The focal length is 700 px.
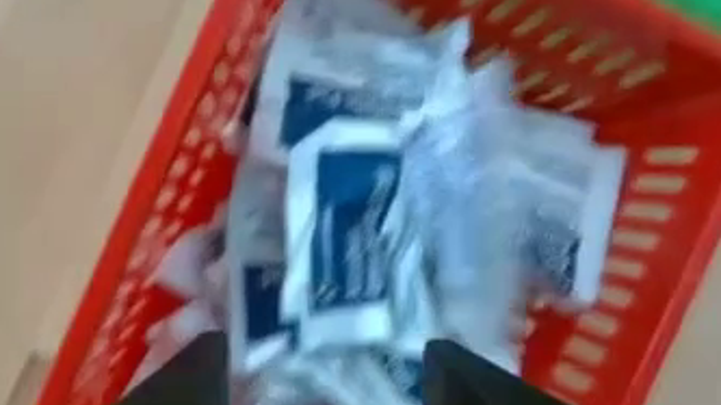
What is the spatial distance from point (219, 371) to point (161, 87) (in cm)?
11.5

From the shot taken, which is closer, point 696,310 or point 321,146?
point 321,146

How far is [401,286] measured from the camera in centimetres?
15.2

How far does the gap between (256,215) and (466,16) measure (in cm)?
6.8

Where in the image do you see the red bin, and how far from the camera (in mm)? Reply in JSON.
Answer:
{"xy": [657, 312], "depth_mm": 157}

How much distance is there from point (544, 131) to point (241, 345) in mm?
92

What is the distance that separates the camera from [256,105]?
6.14 inches

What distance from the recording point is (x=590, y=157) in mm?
181

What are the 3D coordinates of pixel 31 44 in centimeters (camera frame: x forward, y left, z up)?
(17.6, 8.6, 4.1)

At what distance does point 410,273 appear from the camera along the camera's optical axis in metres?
0.15

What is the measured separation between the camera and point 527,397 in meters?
0.09

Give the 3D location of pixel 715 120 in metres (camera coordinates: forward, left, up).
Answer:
(0.164, -0.076, 0.018)

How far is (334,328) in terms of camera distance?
14.9 cm

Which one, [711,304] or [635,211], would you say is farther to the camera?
[711,304]

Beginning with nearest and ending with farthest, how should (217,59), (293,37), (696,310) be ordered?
(217,59)
(293,37)
(696,310)

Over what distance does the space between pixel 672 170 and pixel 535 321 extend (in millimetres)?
46

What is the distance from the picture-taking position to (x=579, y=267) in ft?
0.56

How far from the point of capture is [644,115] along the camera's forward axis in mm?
182
